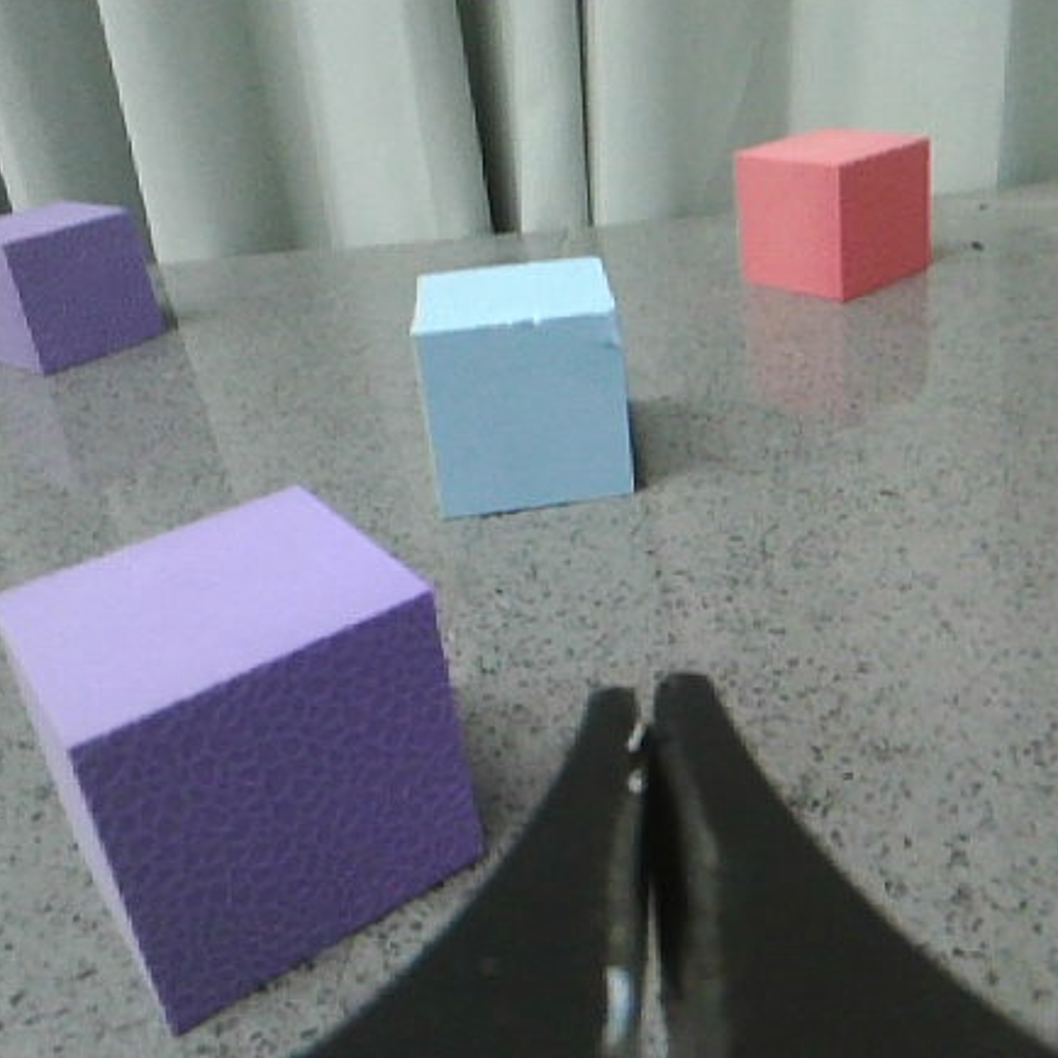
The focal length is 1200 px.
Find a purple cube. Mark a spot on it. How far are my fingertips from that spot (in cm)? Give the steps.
Where the fingertips would meet: pixel (671, 774), depth ≈ 11.7 cm
Purple cube: pixel (235, 678), depth ≈ 19.0 cm
Forward = object depth - fingertip depth = 19.0 - 11.7 = 7.3 cm
Right of the fingertips ≈ -6.7 cm
Down from the fingertips ≈ 0.5 cm
Straight-line distance = √(forward² + right² + down²) = √(7.3² + (-6.7)² + 0.5²) = 9.9 cm
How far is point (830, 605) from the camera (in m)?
0.302
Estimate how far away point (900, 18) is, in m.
0.655
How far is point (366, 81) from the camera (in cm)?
65.9
